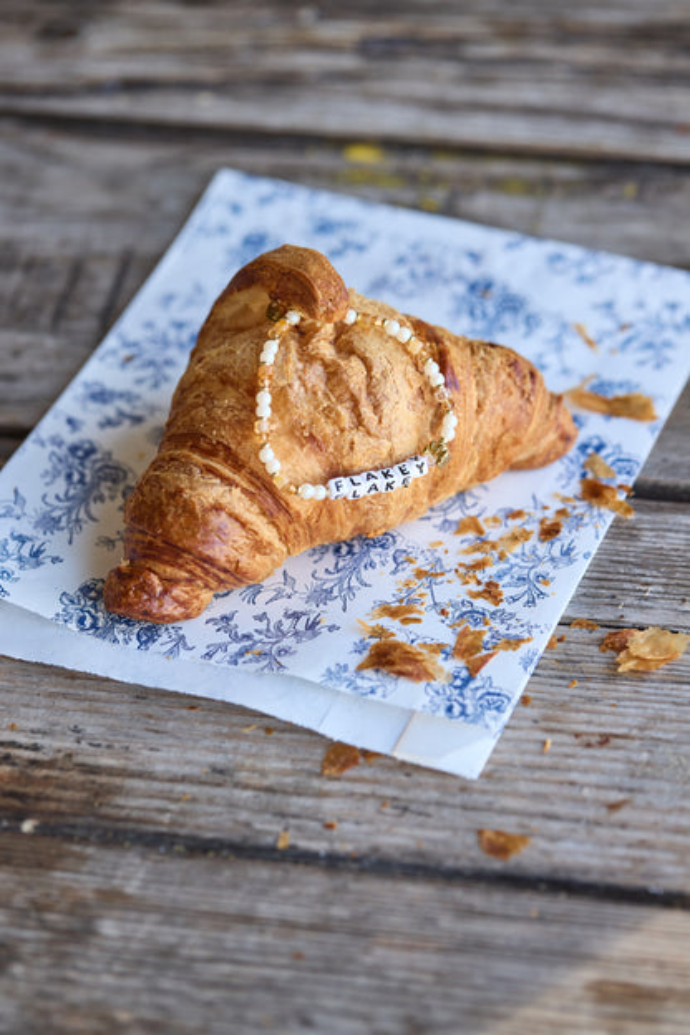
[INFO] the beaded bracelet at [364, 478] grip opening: 59 millimetres.
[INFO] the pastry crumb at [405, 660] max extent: 22 millimetres.
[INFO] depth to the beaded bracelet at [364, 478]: 500 millimetres.
